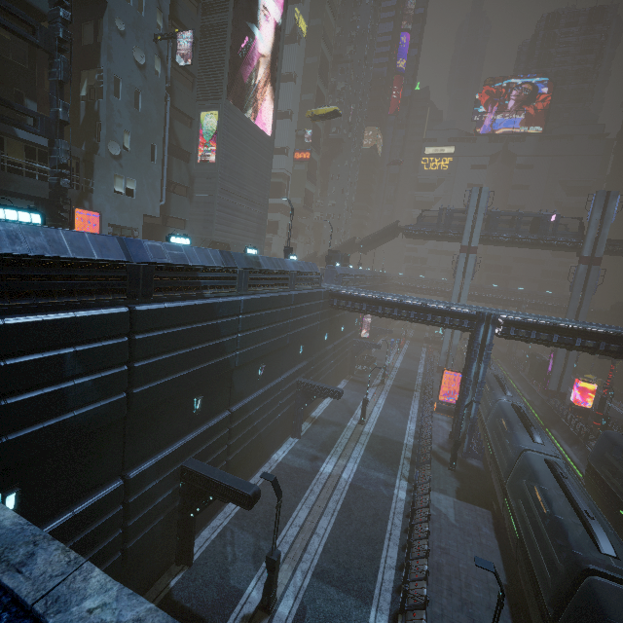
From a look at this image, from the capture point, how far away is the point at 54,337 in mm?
7926

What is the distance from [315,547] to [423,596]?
17.3 feet

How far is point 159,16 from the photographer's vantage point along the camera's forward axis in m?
22.3

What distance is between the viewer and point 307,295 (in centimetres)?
2330

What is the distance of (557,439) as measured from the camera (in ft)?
103

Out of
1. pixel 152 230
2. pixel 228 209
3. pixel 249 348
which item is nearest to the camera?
pixel 249 348

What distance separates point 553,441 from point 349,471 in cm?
2444

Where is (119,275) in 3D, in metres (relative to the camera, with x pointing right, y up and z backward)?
(-6.16, 1.14, -9.98)

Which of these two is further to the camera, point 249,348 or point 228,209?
point 228,209

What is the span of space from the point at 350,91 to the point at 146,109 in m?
61.7

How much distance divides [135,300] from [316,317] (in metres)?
17.0

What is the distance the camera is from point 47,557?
1.81 meters

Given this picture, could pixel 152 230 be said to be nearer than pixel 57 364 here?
No

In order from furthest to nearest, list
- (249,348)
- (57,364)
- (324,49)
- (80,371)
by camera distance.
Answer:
(324,49) > (249,348) > (80,371) > (57,364)

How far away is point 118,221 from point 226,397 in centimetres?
1540

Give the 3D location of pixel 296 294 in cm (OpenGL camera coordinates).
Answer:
(-104, 117, -2145)

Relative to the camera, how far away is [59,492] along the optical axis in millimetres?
8914

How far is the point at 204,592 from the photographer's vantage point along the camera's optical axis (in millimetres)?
13000

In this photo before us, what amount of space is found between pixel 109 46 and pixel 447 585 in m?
35.4

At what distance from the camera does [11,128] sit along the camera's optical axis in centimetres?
1595

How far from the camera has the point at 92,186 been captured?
2016 centimetres

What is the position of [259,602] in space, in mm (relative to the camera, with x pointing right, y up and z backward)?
(-2160, -12054, -12922)

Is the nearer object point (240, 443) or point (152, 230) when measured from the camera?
point (240, 443)
